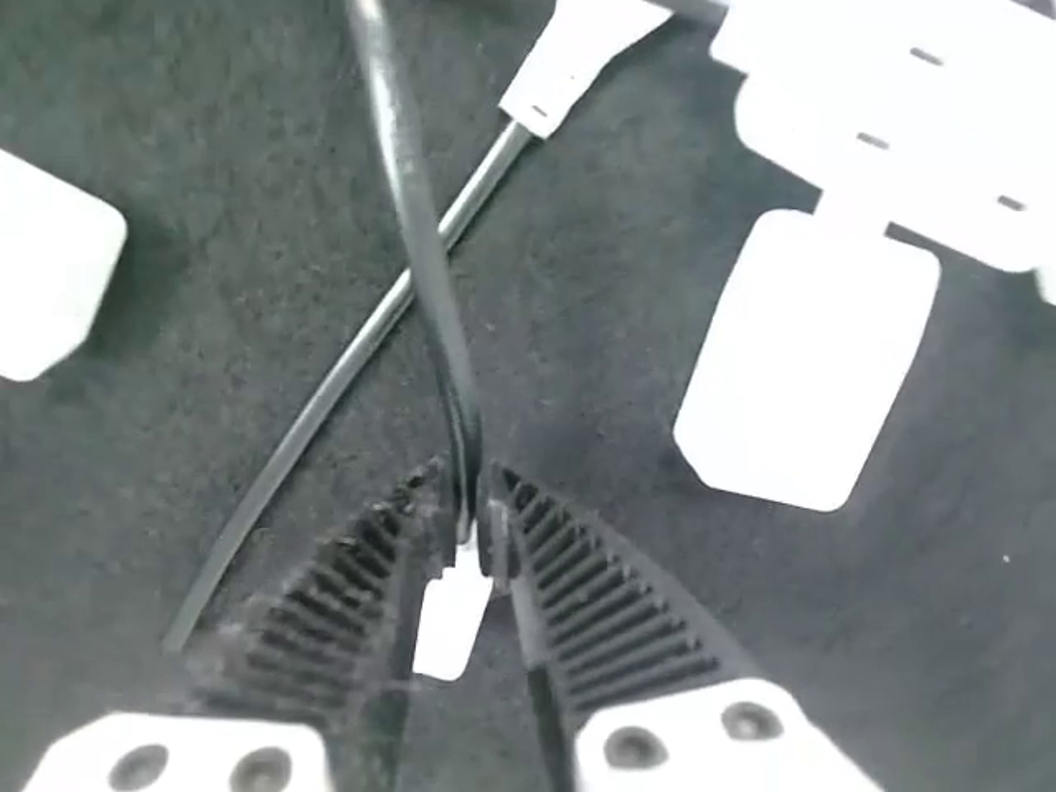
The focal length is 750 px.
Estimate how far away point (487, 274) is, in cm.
13.9
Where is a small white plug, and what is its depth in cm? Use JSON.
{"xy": [449, 624], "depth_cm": 16.9}
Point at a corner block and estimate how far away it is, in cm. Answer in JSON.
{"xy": [50, 266], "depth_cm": 13.1}
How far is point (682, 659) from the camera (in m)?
0.087
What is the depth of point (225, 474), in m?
0.153
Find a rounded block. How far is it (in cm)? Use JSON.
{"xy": [809, 380], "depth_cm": 14.5}
